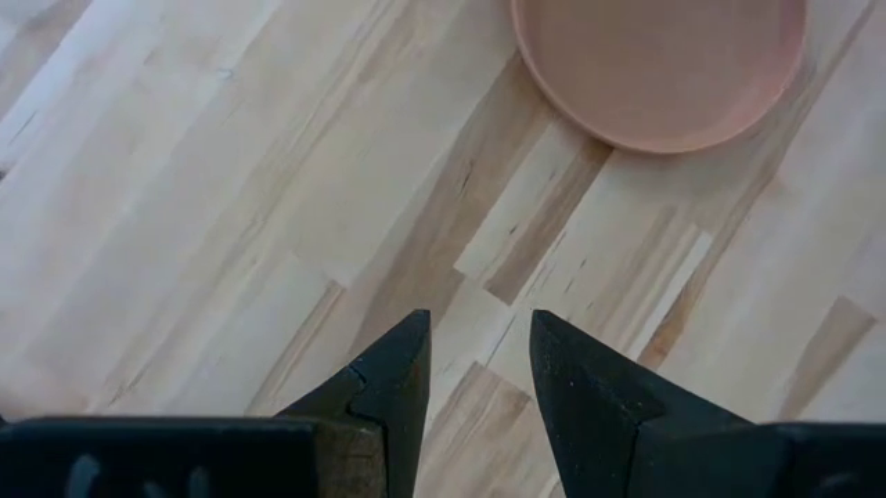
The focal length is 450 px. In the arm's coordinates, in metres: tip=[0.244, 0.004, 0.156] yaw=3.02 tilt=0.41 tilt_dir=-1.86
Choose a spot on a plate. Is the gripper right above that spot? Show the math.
Plate: pixel (658, 69)
Where the gripper would land: (443, 298)
Offset right in the picture: about 0.141 m
Offset up in the picture: about 0.148 m
Picture right, in the arm's axes = (cos(yaw), sin(yaw)) = (cos(3.02), sin(3.02)) = (-0.993, 0.121)
Picture up, in the arm's axes = (-sin(yaw), cos(yaw)) = (-0.121, -0.993)
Move = offset right * picture right + offset up * picture up = 0.141 * (-0.993, 0.121) + 0.148 * (-0.121, -0.993) = (-0.158, -0.130) m
Goal = tip + move = (0.244, 0.004) + (-0.158, -0.130) = (0.086, -0.126) m
Distance to move = sqrt((-0.158)^2 + (-0.130)^2) = 0.205 m
Lined up (within 0.02 m)? 0.205 >= 0.02, so no
